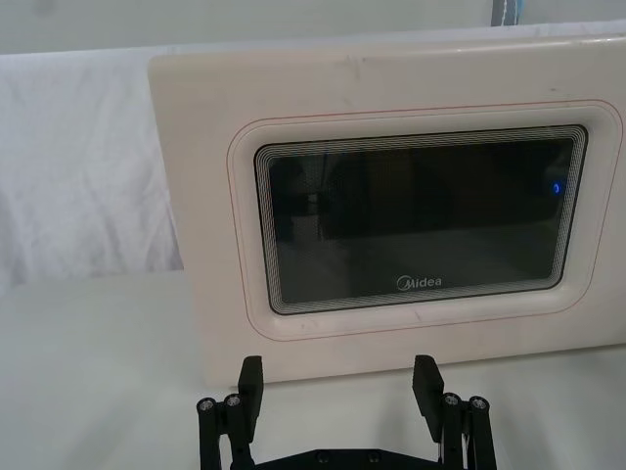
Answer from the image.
Depth check: which is nearer the camera, point column 317, row 410 or point column 121, row 53? Point column 317, row 410
Could you estimate how far point column 194, row 333 is from the camera? 40.1 centimetres
How much is the distance from point column 317, row 410 to point column 301, row 270? 11.1 centimetres
Pick the farther one: point column 425, row 71 or point column 494, row 210. Point column 494, row 210
Tell me the distance between point column 494, row 210 and point column 194, row 333. 30.7 centimetres
Camera distance of point column 301, row 270? 27.9 centimetres
From where this photo was taken, how far away is point column 564, row 73? 23.8 centimetres
Could you work out the distance between point column 121, row 53 and point column 564, row 73? 52.9 centimetres
